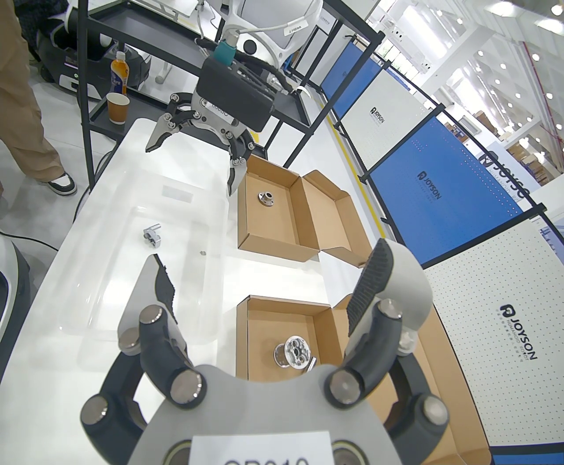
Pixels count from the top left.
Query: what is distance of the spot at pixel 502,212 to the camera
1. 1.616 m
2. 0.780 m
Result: 1
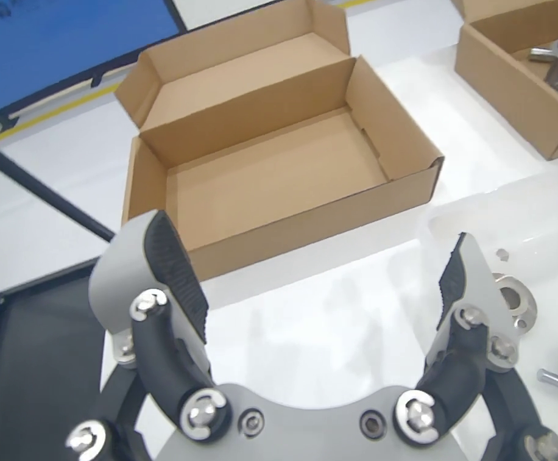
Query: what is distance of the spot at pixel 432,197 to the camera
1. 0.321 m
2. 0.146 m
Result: 1
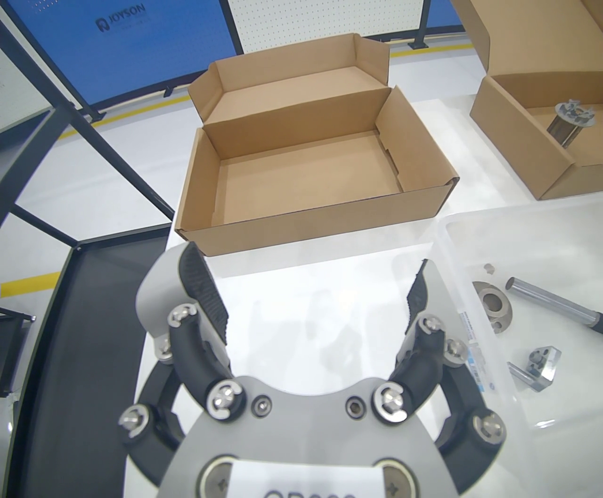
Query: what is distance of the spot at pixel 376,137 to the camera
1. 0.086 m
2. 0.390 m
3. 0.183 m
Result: 2
